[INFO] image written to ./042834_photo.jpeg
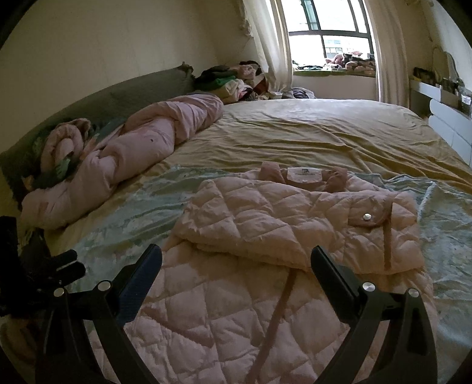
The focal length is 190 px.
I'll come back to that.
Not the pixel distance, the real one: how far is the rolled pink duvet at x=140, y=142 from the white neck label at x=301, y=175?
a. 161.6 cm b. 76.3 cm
b
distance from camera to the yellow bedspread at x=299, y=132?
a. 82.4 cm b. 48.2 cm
a
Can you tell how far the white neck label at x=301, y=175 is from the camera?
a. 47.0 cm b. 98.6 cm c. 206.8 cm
a
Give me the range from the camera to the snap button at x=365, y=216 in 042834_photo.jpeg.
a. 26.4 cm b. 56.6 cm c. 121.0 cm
a
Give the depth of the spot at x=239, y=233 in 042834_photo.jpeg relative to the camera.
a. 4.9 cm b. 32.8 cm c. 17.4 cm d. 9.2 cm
b
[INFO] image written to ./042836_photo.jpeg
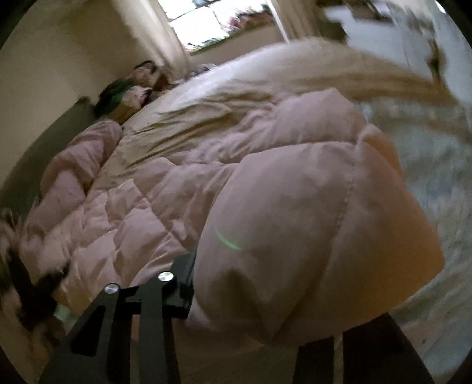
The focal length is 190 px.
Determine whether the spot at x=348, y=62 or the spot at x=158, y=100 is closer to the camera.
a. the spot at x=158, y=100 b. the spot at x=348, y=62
b
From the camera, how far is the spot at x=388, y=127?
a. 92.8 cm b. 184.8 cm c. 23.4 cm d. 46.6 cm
c
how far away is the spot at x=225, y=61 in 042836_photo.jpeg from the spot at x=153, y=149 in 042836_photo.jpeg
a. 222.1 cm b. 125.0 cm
a
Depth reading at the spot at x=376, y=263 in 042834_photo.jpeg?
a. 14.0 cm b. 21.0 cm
b
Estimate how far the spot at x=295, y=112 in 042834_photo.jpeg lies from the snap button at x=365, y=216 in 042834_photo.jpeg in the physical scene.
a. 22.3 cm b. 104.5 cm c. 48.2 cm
b
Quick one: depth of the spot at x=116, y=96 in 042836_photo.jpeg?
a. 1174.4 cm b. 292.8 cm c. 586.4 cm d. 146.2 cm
d
